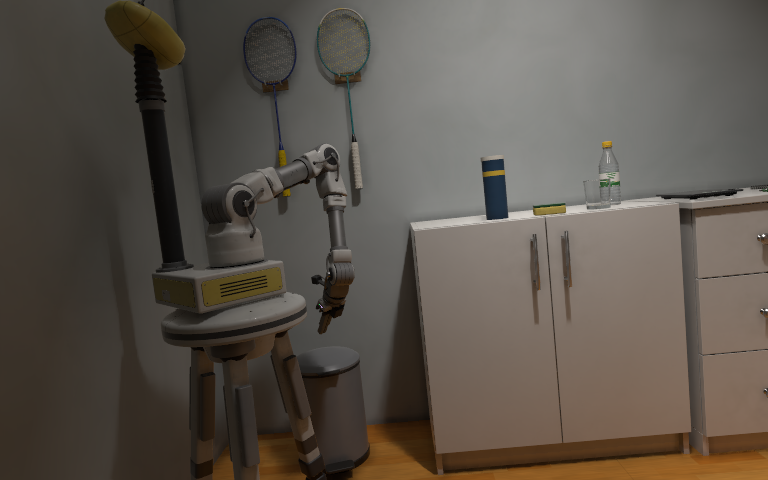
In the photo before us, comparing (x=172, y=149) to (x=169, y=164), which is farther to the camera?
(x=172, y=149)

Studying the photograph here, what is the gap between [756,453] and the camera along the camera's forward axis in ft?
5.05

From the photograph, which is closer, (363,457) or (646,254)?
(646,254)

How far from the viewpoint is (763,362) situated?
150.5cm

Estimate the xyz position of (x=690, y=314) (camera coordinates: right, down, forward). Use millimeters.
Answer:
(955, 232, 1548)

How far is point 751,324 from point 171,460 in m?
1.81

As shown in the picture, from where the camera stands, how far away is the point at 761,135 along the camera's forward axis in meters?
1.87

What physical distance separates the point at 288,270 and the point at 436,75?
37.25 inches

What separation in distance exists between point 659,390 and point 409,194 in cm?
106.5

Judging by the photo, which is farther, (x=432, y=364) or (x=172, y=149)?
(x=172, y=149)

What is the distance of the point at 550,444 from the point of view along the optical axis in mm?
1612

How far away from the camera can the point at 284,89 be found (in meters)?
1.90

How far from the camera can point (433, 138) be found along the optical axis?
190.7cm

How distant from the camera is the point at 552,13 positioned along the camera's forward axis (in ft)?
6.08

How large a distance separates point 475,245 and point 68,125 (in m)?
1.13

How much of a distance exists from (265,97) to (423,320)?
1.05m

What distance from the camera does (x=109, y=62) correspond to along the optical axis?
140.8 centimetres

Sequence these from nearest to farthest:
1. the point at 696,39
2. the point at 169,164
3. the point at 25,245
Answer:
the point at 25,245, the point at 169,164, the point at 696,39

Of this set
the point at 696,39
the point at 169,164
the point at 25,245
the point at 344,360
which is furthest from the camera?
the point at 696,39

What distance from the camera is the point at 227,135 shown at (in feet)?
6.32

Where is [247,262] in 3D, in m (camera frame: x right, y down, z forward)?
(-0.322, 0.053, 1.171)

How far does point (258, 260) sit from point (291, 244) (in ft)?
2.51

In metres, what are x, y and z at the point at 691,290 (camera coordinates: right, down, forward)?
(0.946, 0.155, 1.529)
